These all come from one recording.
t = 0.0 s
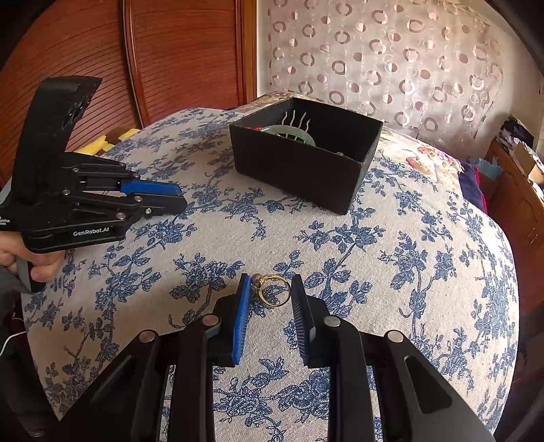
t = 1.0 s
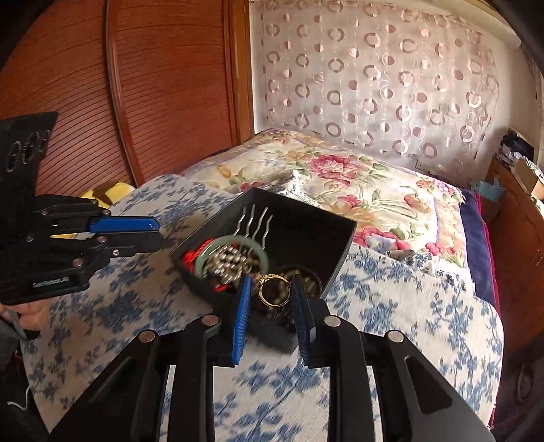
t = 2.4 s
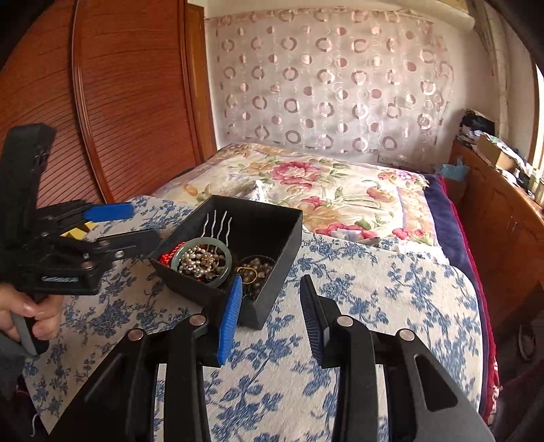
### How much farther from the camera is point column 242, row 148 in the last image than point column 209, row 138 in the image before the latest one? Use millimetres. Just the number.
217

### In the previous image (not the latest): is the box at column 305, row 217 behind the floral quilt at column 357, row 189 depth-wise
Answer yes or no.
No.

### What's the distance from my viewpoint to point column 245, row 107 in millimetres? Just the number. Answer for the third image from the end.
1030

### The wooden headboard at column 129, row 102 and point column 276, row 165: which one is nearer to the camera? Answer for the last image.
wooden headboard at column 129, row 102

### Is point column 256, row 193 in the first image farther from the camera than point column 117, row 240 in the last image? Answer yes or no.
Yes.

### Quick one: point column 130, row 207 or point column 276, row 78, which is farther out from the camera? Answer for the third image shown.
point column 276, row 78

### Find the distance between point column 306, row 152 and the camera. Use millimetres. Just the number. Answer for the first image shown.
155

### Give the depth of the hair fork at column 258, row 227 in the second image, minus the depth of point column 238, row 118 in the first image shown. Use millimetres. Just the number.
-101

